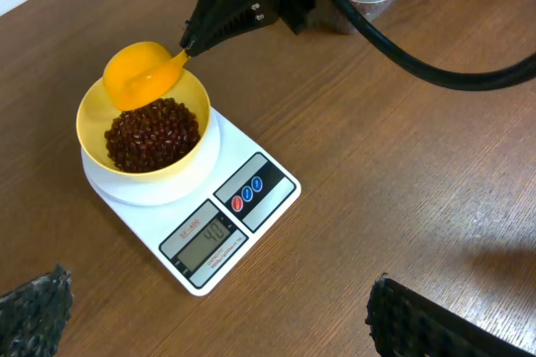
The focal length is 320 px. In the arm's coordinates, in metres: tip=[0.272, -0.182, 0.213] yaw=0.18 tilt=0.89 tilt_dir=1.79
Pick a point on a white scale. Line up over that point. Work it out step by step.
White scale: pixel (199, 216)
Spot straight below the gripper: (234, 316)
Offset right in the picture ≈ -0.033 m
Offset up in the picture ≈ 0.088 m
Picture right, in the arm's axes = (cos(yaw), sin(yaw)) = (cos(0.18), sin(0.18)) = (0.984, 0.179)
Picture up, in the arm's axes = (-sin(yaw), cos(yaw)) = (-0.179, 0.984)
Move = offset right × picture right + offset up × picture up = -0.033 × (0.984, 0.179) + 0.088 × (-0.179, 0.984) = (-0.048, 0.081) m
New position = tip + move = (0.272, -0.182) + (-0.048, 0.081) = (0.224, -0.101) m
Length of the move = √((-0.048)² + 0.081²) = 0.094 m
Lined up before moving (within 0.02 m)? 0.094 ≥ 0.02, so no
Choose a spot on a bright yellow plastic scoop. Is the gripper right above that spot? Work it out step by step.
Bright yellow plastic scoop: pixel (141, 74)
Spot straight below the gripper: (234, 316)
Offset right in the picture ≈ -0.071 m
Offset up in the picture ≈ 0.174 m
Picture right, in the arm's axes = (cos(yaw), sin(yaw)) = (cos(0.18), sin(0.18)) = (0.984, 0.179)
Picture up, in the arm's axes = (-sin(yaw), cos(yaw)) = (-0.179, 0.984)
Move = offset right × picture right + offset up × picture up = -0.071 × (0.984, 0.179) + 0.174 × (-0.179, 0.984) = (-0.101, 0.159) m
New position = tip + move = (0.272, -0.182) + (-0.101, 0.159) = (0.171, -0.023) m
Length of the move = √((-0.101)² + 0.159²) = 0.188 m
Lined up (within 0.02 m)? 0.188 ≥ 0.02, so no
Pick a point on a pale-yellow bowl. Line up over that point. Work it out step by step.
Pale-yellow bowl: pixel (97, 113)
Spot straight below the gripper: (234, 316)
Offset right in the picture ≈ -0.128 m
Offset up in the picture ≈ 0.175 m
Picture right, in the arm's axes = (cos(yaw), sin(yaw)) = (cos(0.18), sin(0.18)) = (0.984, 0.179)
Picture up, in the arm's axes = (-sin(yaw), cos(yaw)) = (-0.179, 0.984)
Move = offset right × picture right + offset up × picture up = -0.128 × (0.984, 0.179) + 0.175 × (-0.179, 0.984) = (-0.157, 0.149) m
New position = tip + move = (0.272, -0.182) + (-0.157, 0.149) = (0.115, -0.033) m
Length of the move = √((-0.157)² + 0.149²) = 0.216 m
Lined up before moving (within 0.02 m)? 0.216 ≥ 0.02, so no
